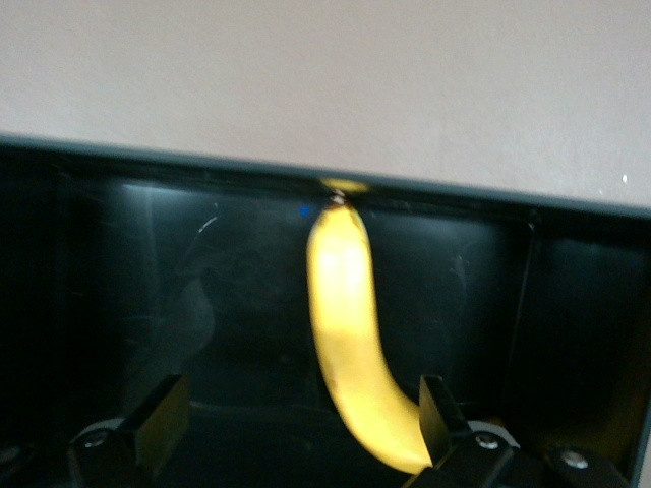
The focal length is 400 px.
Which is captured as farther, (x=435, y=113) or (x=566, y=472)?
(x=435, y=113)

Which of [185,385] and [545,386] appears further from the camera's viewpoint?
[545,386]

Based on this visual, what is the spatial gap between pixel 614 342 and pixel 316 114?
0.202m

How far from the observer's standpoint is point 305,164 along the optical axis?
244 millimetres

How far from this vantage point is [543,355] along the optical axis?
0.779 feet

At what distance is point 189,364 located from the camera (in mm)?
258

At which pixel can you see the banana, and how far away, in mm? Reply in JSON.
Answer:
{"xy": [351, 337], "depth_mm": 219}

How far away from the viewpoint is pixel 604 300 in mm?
202

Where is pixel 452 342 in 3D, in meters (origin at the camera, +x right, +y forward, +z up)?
(0.082, 0.262, -0.062)

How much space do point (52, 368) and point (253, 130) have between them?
0.649ft

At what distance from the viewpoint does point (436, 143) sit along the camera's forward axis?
0.245 m

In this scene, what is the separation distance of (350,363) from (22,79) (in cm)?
25.6

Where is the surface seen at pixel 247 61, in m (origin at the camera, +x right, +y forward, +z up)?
(-0.049, 0.235, 0.112)

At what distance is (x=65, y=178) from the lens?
0.240m

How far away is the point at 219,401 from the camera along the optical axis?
0.859 ft

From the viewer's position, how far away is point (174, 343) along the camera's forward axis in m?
0.256

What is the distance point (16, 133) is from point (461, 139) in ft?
0.900
